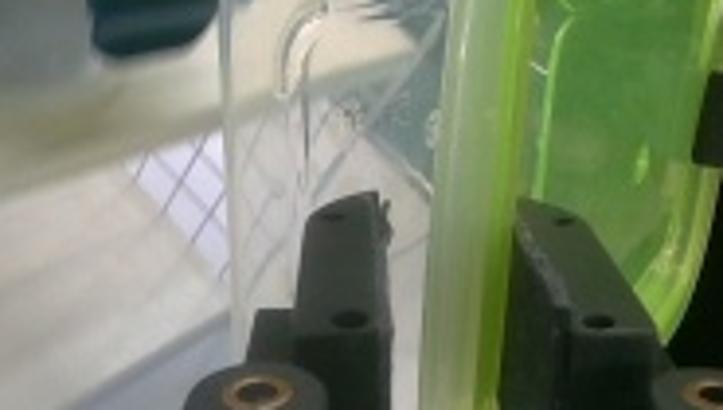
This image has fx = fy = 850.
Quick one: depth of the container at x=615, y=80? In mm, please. 203 millimeters
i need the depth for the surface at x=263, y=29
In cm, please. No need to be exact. 15 centimeters
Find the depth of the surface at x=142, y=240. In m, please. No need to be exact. 0.47 meters
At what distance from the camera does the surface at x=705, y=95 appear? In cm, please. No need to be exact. 21 centimeters
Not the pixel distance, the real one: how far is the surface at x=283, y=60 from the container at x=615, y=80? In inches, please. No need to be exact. 4 inches
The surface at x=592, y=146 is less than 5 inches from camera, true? no
